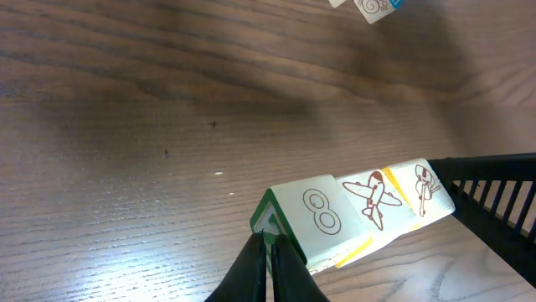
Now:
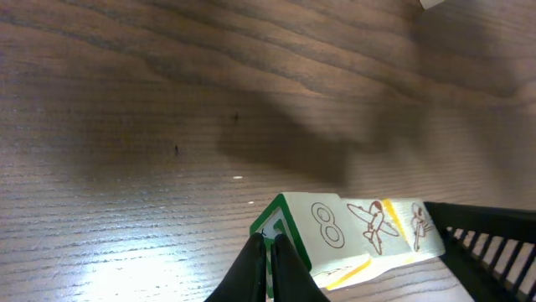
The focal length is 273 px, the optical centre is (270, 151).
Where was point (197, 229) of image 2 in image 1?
[187, 218]
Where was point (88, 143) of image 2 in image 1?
[94, 151]
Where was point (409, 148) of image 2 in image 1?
[367, 141]
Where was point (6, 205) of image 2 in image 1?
[33, 205]
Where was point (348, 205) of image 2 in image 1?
moved
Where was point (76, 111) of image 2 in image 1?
[84, 127]
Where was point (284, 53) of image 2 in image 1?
[250, 69]
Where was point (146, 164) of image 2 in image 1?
[142, 166]
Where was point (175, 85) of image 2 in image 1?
[162, 101]
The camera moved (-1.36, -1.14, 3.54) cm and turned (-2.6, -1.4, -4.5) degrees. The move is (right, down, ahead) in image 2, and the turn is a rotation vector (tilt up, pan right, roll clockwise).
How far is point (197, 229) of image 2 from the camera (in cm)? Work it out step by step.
Same point in image 1: (187, 218)
Lens distortion: small
With the camera's turn undone = (187, 218) rotated by (2.6, 1.4, 4.5) degrees = (191, 198)
Parallax in y = 198 - 229 = -31 px
Pixels from centre = 198 - 151 = 47 px
Depth = (focal length × move down - pixels from centre × move ahead) / parallax = (273 × (-1.14) - 47 × 3.54) / (-31) = (-311.22 - 166.38) / (-31) = -477.6 / (-31) = 15.4 cm
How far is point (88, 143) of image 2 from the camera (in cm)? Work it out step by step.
Same point in image 1: (94, 151)
Lens distortion: small
With the camera's turn undone = (94, 151) rotated by (2.6, 1.4, 4.5) degrees = (104, 125)
Parallax in y = 125 - 143 = -18 px
Pixels from centre = 125 - 151 = -26 px
Depth = (focal length × move down - pixels from centre × move ahead) / parallax = (273 × (-1.14) - (-26) × 3.54) / (-18) = (-311.22 - (-92.04)) / (-18) = -219.18 / (-18) = 12.2 cm
